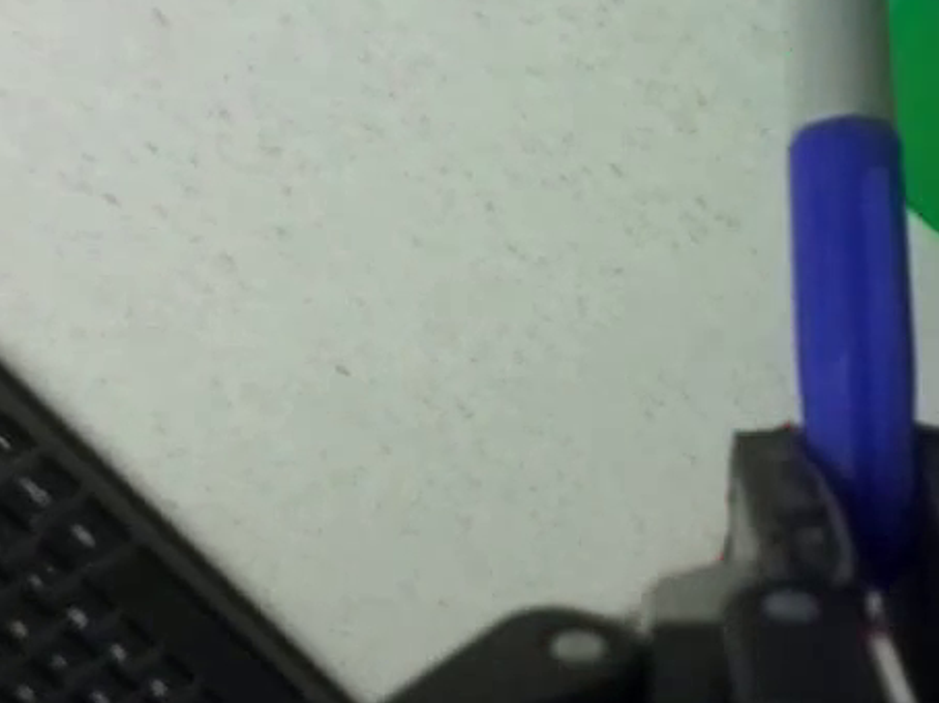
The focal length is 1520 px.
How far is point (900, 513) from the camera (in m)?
0.16
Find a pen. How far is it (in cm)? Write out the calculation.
Position in the image: (849, 197)
Edge pixels: (788, 91), (889, 85)
Apparent span = √((889 - 788)² + (91 - 85)²) = 101 px
Physical span ≈ 1.1 cm
Distance from the camera = focal length × physical span / apparent span = 1520 × 1.1 / 101 = 16.6 cm
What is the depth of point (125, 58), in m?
0.37
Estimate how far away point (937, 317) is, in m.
0.39
